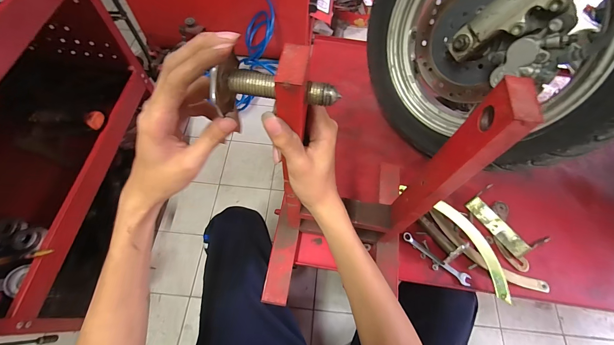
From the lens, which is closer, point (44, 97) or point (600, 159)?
point (600, 159)

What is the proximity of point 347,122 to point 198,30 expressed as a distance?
2.597ft

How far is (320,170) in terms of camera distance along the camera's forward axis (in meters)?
0.27

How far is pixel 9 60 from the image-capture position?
458 mm

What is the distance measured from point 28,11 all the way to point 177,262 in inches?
30.16

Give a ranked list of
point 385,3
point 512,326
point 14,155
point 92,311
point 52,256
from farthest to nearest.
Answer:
point 512,326, point 14,155, point 52,256, point 385,3, point 92,311

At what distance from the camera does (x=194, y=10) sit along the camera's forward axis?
143.1 cm

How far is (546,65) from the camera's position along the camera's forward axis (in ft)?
1.14

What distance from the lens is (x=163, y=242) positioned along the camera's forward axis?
99.8 cm

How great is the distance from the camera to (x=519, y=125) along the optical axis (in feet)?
0.62

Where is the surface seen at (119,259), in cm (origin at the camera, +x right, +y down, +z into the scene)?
(-18.2, 8.5, 27.4)

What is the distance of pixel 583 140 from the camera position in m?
0.39

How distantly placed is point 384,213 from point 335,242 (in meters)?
0.16

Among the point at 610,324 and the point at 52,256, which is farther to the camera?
the point at 610,324

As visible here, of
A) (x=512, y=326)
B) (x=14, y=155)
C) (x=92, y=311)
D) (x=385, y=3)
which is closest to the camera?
(x=92, y=311)

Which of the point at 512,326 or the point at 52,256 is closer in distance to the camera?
the point at 52,256

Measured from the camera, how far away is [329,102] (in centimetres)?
21.8

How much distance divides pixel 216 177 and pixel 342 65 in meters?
0.66

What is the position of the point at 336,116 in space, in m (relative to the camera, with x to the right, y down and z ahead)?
(0.075, -0.141, 0.715)

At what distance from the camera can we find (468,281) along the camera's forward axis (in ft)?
1.64

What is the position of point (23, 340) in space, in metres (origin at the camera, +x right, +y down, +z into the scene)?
(-0.643, 0.381, 0.641)

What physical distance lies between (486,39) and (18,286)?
91.8 cm

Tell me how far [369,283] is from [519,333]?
955 millimetres
